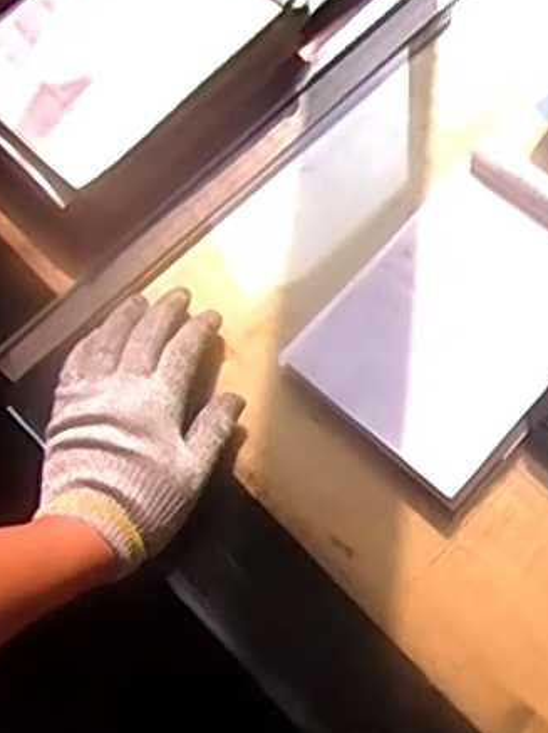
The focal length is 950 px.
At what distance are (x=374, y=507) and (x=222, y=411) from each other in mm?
110

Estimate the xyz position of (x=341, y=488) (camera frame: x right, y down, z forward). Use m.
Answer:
(0.042, 0.075, 0.585)

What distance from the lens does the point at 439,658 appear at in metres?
0.546

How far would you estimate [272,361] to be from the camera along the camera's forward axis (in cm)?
62.8

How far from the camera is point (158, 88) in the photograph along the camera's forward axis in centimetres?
67.2

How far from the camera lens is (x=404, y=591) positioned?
562 mm

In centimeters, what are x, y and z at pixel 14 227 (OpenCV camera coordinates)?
(-18.0, -9.8, 70.3)

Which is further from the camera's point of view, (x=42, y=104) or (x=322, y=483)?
(x=42, y=104)

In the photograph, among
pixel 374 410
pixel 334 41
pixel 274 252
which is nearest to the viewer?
pixel 374 410

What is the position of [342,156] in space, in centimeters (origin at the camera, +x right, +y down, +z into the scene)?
(5.0, -15.0, 68.3)

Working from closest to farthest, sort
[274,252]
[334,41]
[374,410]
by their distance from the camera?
[374,410]
[274,252]
[334,41]

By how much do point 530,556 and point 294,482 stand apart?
151 mm

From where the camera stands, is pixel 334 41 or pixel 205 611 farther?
pixel 334 41

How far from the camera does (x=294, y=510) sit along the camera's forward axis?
0.591m

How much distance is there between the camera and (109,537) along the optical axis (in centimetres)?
55.3

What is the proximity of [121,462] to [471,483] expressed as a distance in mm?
206

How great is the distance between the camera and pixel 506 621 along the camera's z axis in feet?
1.788

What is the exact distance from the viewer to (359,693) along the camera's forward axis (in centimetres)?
54.6

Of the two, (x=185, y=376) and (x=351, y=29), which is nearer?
(x=185, y=376)

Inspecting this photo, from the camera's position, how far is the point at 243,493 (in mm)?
598

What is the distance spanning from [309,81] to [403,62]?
2.79 inches

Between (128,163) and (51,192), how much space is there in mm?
57

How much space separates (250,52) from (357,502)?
1.089 feet
